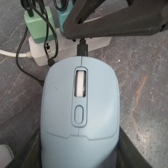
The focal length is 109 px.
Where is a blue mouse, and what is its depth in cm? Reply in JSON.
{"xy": [80, 111], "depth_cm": 7.2}
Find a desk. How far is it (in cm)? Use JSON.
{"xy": [165, 95], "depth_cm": 19.3}
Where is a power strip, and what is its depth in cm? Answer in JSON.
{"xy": [69, 49], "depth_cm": 19.7}
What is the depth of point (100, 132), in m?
0.07
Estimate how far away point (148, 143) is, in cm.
16.4
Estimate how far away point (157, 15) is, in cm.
6.1
